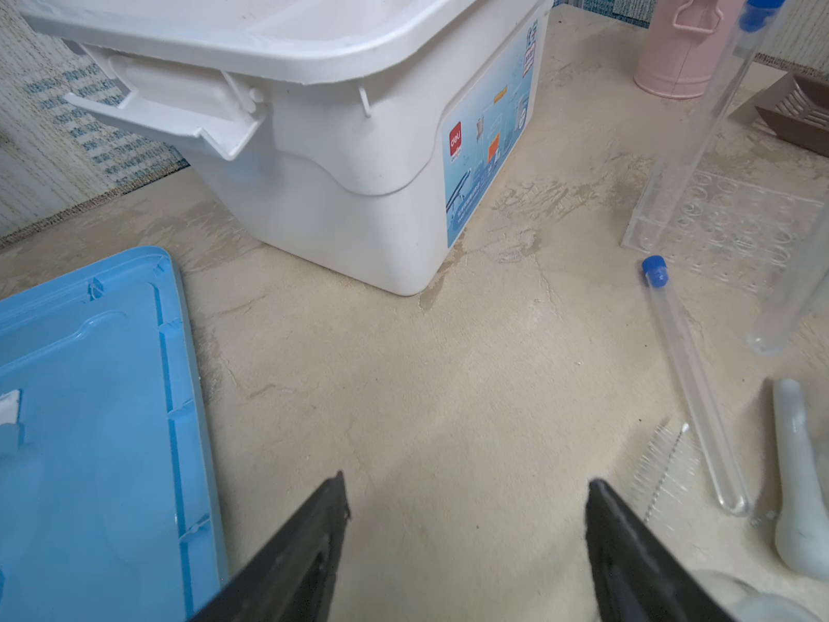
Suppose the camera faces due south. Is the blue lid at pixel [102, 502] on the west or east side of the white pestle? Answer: East.
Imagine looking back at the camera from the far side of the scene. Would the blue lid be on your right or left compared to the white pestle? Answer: Right.
